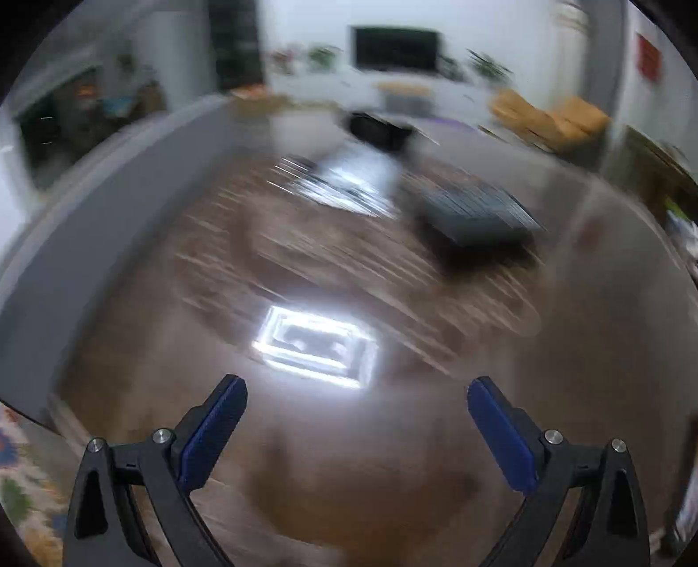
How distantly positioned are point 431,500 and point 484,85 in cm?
287.6

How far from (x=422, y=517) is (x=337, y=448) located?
66 millimetres

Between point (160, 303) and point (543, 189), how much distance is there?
1.694 ft

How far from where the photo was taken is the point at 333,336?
0.187 m

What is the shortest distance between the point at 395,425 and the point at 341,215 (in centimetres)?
18.8

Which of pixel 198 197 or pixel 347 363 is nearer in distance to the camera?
pixel 347 363

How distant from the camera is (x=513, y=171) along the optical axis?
354 millimetres

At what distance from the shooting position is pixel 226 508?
10.7 centimetres

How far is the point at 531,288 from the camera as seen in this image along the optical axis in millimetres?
196

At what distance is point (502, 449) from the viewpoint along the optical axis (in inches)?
2.85

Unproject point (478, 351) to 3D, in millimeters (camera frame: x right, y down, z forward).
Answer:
(86, 44, 162)

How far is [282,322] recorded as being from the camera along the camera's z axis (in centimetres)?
19.8

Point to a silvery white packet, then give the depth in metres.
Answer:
[355, 178], 0.275 metres

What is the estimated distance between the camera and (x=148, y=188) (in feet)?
0.740

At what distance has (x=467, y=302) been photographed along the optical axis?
0.617 ft

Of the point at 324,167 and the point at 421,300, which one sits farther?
the point at 324,167

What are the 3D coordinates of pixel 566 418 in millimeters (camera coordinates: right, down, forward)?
(146, 88, 122)

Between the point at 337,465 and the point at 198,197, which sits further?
the point at 198,197
